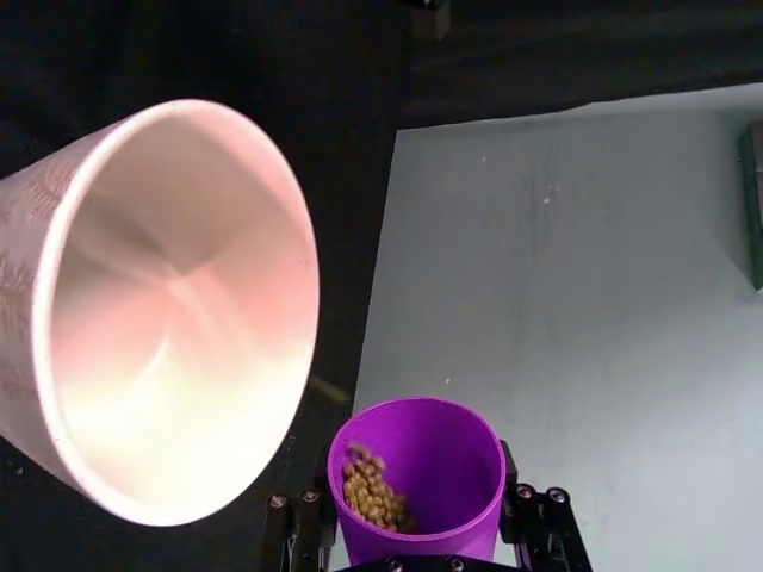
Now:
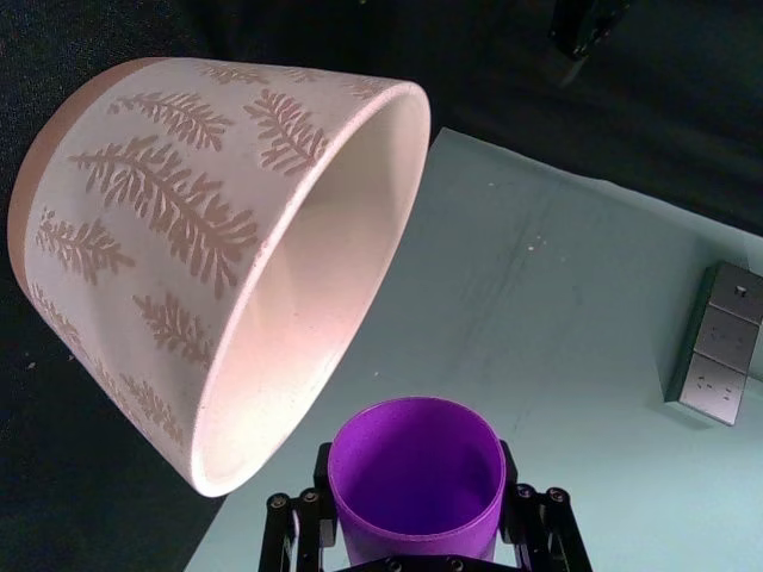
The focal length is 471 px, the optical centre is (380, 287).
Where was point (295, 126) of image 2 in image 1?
[54, 179]
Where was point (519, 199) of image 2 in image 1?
[515, 160]
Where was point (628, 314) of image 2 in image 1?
[676, 218]
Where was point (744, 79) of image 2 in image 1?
out of view
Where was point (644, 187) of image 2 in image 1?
[632, 90]
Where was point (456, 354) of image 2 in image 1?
[517, 331]
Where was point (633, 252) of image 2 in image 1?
[652, 156]
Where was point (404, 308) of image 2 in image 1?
[450, 308]
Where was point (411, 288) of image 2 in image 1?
[449, 288]
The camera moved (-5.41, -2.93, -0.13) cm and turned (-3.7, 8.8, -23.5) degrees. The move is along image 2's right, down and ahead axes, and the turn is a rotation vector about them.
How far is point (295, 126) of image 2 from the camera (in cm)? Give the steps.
Match in image 1: (54, 179)
Lens distortion: small
With the camera's turn undone = (54, 179) rotated by (3.7, -8.8, 23.5) degrees = (16, -25)
Parallax in x = 16 − 295 = -279 px
Pixels from centre = 16 − 380 = -364 px
Depth = (focal length × move right − pixels from centre × move ahead) ÷ parallax = (471 × (-5.41) − (-364) × (-0.13)) ÷ (-279) = (-2548.11 − 47.32) ÷ (-279) = -2595.43 ÷ (-279) = 9.3 cm
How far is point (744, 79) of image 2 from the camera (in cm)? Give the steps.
Match in image 1: out of view, so can't triangulate
Depth ≈ 62.5 cm
